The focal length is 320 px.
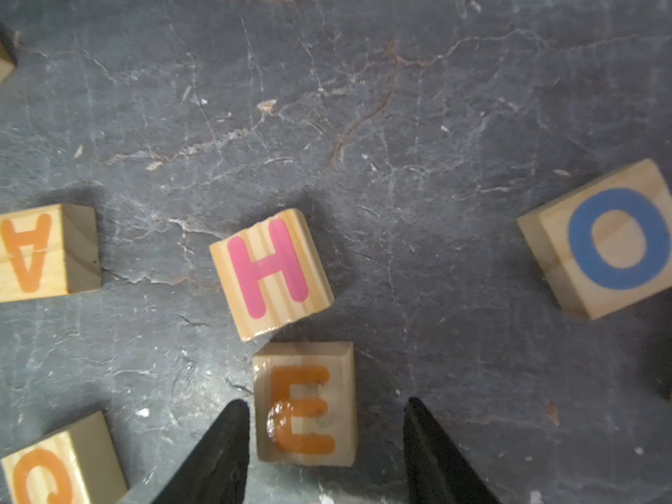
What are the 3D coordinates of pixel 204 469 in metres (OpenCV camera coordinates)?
(-0.027, 0.041, 0.064)

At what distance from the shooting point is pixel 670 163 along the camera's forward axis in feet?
0.314

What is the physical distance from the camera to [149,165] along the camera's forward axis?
11.7cm

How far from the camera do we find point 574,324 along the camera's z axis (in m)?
0.099

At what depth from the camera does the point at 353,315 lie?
10.8 centimetres

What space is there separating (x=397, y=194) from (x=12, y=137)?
0.516ft

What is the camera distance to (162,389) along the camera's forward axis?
11.7 cm

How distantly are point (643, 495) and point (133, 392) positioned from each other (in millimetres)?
168

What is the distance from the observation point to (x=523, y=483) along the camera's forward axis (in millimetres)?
101

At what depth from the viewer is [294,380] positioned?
96mm

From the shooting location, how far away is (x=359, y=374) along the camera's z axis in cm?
10.8

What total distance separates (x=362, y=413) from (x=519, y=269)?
0.219 feet

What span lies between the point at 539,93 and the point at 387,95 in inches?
1.85

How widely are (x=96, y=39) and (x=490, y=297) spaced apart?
171mm

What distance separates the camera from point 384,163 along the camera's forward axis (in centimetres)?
10.6

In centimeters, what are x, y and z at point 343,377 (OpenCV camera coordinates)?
(0.2, 3.5, 9.5)

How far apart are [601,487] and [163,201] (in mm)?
167

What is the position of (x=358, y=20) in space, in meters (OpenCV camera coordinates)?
(0.007, -0.074, 0.107)
